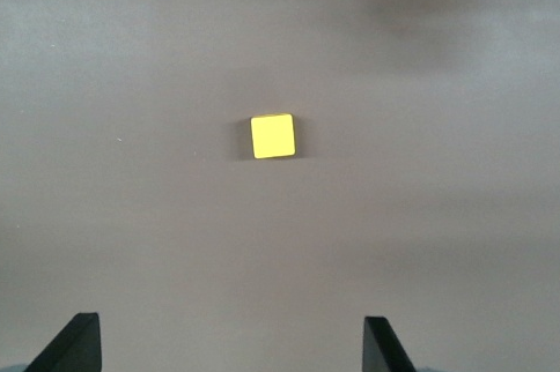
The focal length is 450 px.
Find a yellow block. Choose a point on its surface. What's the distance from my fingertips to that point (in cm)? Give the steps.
Where the fingertips would meet: at (236, 327), depth ≈ 16.4 cm
Yellow block: at (274, 140), depth ≈ 54.2 cm
Forward = object depth − fingertip depth = 54.2 − 16.4 = 37.8 cm
Right of the fingertips ≈ 2.2 cm
Down from the fingertips ≈ -8.9 cm
Distance = √(forward² + right² + down²) = √(37.8² + 2.2² + (-8.9)²) = 38.9 cm
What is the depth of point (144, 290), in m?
0.629
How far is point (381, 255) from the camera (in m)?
0.621
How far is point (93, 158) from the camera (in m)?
0.595
